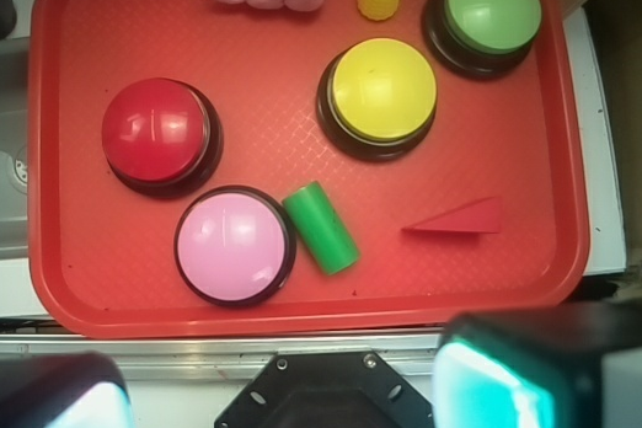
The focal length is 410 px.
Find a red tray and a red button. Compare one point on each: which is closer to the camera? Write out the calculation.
Red tray: at (119, 19), depth ≈ 31.3 cm
Red button: at (155, 128), depth ≈ 27.1 cm
Compare the depths: 27.1 < 31.3
Closer to the camera: red button
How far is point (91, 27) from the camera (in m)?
0.312
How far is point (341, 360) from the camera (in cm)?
27.4
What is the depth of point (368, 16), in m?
0.310
